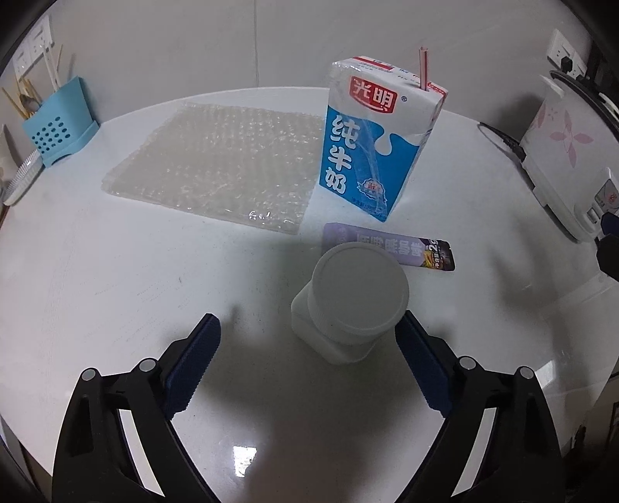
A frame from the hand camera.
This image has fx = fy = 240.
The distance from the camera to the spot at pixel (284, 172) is 19.8 cm.
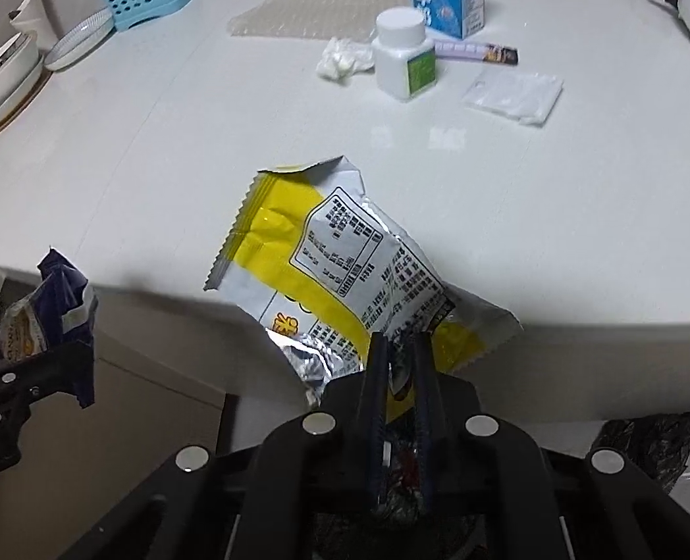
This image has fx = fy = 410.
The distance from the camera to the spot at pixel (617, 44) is 29.8 cm.
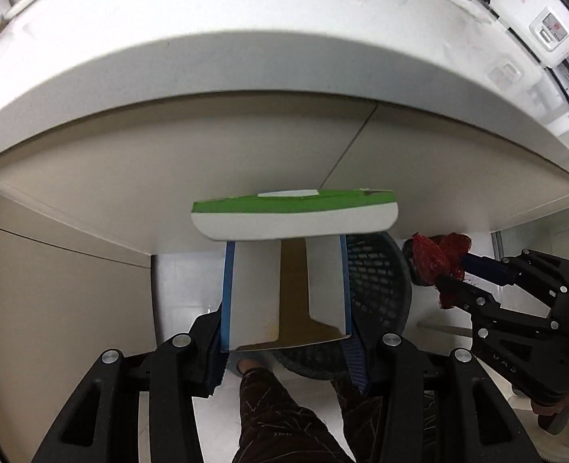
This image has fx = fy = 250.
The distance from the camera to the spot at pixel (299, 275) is 8.3 cm.
